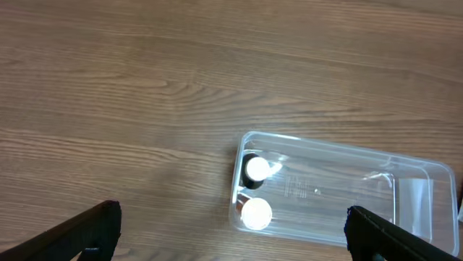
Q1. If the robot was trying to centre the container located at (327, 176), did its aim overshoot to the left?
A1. yes

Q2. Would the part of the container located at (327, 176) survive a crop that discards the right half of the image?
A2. no

